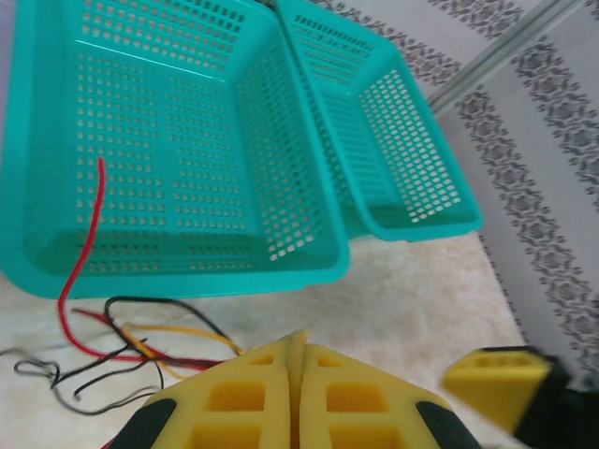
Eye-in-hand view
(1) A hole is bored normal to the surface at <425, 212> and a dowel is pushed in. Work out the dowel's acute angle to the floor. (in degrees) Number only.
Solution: 13
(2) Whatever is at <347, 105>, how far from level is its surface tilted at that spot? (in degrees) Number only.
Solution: 2
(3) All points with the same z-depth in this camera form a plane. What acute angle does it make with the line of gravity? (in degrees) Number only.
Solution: 47
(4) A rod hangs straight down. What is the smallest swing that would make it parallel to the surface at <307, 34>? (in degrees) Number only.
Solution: 14
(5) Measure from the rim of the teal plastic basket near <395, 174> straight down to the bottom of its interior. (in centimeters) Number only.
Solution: 10.9
